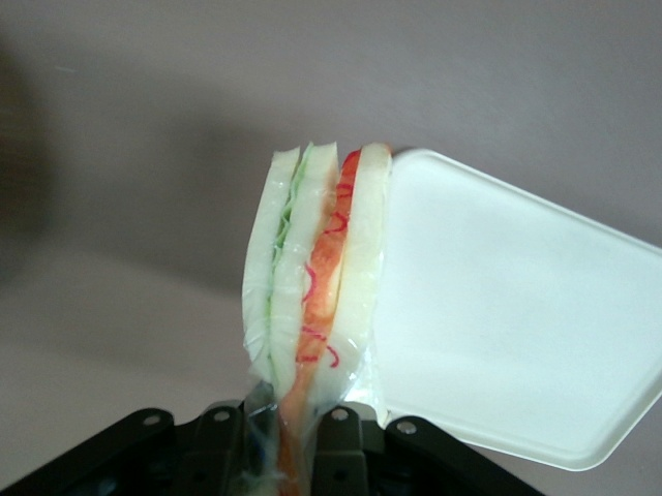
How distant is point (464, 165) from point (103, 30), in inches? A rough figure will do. roughly 11 inches
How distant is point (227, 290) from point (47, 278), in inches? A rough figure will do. roughly 6 inches
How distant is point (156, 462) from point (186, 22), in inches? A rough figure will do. roughly 12 inches
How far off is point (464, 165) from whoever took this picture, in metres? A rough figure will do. About 0.33 metres.
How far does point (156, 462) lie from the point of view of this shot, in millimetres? Roughly 100 millimetres.
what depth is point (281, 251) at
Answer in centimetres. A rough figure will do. Close to 13 centimetres.
